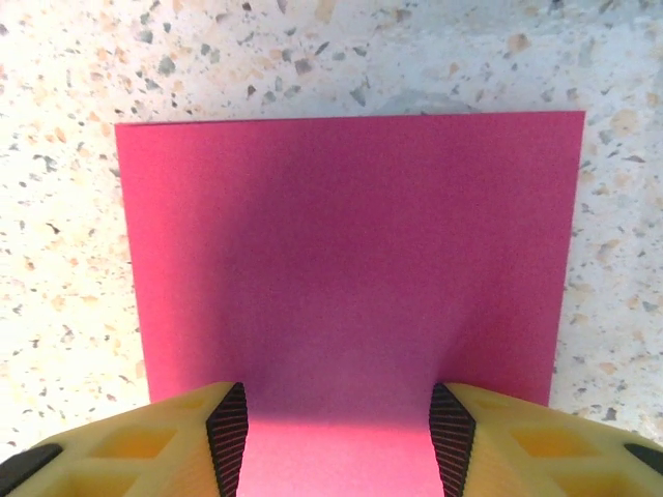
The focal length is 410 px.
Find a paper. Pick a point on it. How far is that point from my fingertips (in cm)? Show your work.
Where the fingertips would meet: pixel (339, 403), depth ~ 9.3 cm
Paper: pixel (335, 264), depth ~ 8.7 cm
Forward = object depth - fingertip depth = 8.7 - 9.3 = -0.6 cm
Right of the fingertips ~ -0.1 cm
Down from the fingertips ~ -3.2 cm
Distance = sqrt(forward**2 + right**2 + down**2) = sqrt((-0.6)**2 + (-0.1)**2 + (-3.2)**2) = 3.3 cm
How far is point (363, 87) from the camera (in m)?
0.08
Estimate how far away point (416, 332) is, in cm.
8.9
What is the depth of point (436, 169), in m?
0.08
